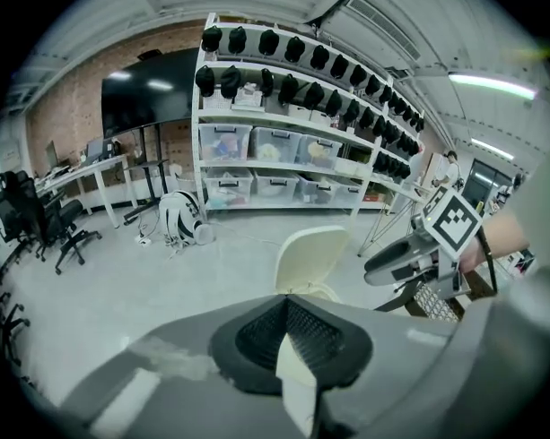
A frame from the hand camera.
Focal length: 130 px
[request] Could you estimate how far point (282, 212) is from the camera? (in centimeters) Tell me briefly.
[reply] Point (282, 212) appears at a camera distance of 168.1 centimeters.
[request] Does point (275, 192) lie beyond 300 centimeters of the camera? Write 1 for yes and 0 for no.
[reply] 0
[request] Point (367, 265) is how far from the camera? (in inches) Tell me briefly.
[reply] The depth of point (367, 265) is 9.4 inches.
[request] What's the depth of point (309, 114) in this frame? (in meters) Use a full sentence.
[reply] In this image, the depth of point (309, 114) is roughly 1.152 meters.
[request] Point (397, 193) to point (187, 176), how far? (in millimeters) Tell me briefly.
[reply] The straight-line distance between point (397, 193) and point (187, 176) is 3259 millimeters.
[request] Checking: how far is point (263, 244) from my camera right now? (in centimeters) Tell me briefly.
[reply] The range from the camera to point (263, 244) is 116.9 centimeters.
